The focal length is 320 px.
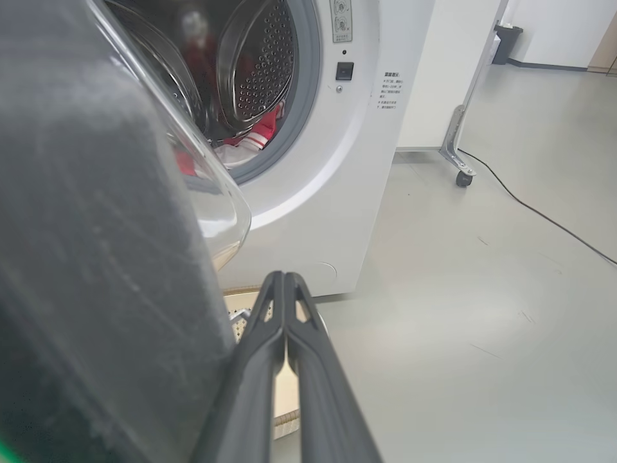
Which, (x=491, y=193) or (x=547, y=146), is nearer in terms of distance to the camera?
(x=491, y=193)

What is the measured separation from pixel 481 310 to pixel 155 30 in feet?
2.979

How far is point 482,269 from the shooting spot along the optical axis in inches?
35.03

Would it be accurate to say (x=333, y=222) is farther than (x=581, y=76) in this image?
No

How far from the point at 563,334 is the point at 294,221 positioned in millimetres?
718

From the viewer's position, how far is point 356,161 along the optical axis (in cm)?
44.7

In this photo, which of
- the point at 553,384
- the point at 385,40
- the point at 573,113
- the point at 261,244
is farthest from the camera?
the point at 573,113

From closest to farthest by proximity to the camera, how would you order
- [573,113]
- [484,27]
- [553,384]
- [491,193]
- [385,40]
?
[385,40]
[553,384]
[484,27]
[491,193]
[573,113]

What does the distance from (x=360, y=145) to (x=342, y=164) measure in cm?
3.5

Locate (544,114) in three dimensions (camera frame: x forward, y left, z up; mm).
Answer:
(1936, -1374, 683)

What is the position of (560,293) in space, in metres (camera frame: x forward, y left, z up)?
(0.860, -0.663, -0.164)

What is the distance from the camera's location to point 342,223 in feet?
1.651

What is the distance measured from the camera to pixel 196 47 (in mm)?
600

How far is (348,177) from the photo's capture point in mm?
460

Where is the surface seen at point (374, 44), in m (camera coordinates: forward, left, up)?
(0.370, -0.074, 0.212)

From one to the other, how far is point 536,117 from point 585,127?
26.4 centimetres

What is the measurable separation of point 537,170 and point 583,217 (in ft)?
1.033

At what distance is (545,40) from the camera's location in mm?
2630

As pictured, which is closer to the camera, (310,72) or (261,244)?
(310,72)

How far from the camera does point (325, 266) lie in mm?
555

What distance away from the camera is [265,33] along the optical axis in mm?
606

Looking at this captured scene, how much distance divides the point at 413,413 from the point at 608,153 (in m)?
1.814

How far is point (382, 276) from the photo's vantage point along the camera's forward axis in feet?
2.599
